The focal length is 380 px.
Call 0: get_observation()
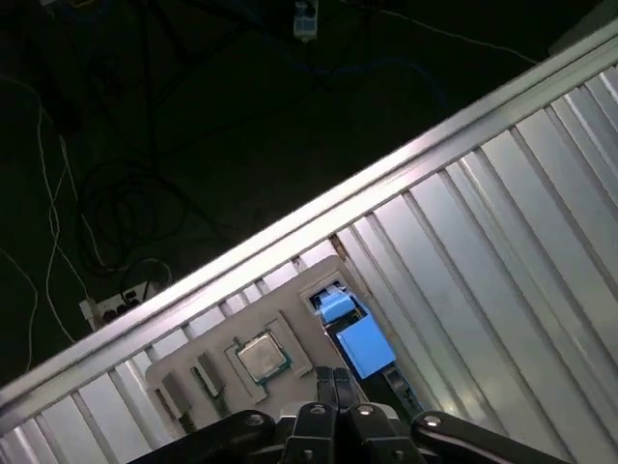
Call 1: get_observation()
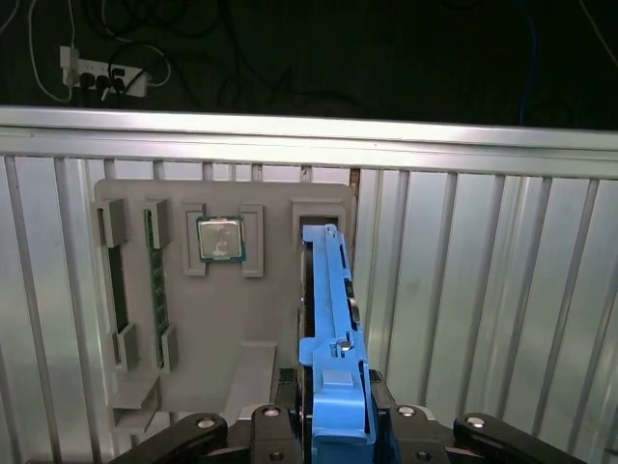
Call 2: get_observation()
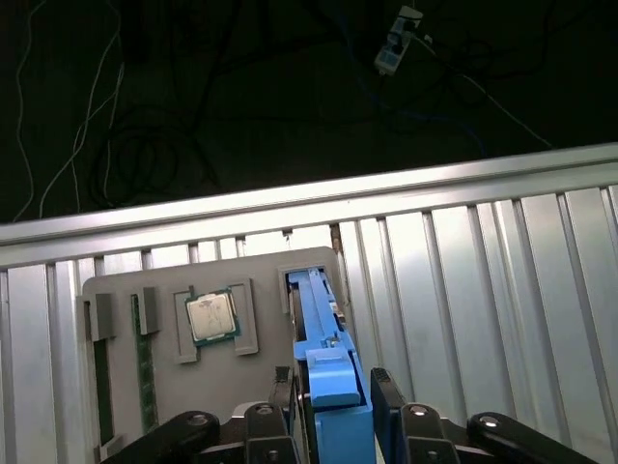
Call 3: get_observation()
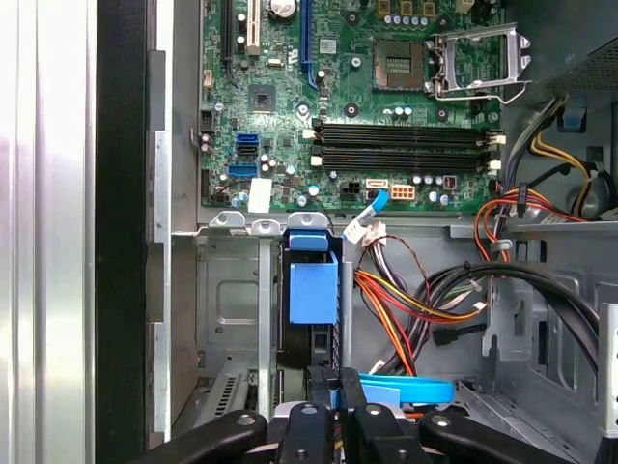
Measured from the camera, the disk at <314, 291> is 6.5 inches away.
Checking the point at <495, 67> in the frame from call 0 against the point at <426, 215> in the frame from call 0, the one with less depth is the point at <426, 215> in the frame from call 0.
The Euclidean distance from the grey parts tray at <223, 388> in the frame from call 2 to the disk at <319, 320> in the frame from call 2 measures 6.1 inches.
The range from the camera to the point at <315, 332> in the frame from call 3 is 6.7 inches.
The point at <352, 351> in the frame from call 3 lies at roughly 12.6 inches from the camera.
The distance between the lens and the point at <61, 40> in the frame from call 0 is 47.1 inches.
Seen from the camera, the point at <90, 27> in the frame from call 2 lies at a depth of 47.5 inches.
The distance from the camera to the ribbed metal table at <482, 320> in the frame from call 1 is 13.7 inches.
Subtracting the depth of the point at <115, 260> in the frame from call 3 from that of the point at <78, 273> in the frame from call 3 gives 6.6 inches.
